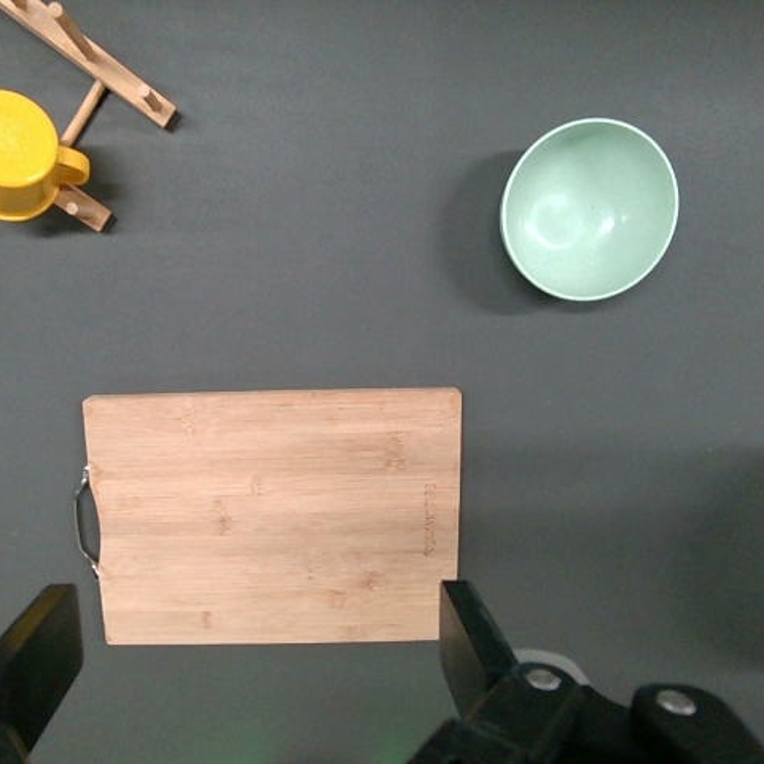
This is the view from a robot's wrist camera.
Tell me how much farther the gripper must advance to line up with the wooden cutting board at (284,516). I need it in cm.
38.6 centimetres.

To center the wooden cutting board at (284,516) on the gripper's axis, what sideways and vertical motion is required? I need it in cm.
Left: 0.5 centimetres; down: 8.7 centimetres.

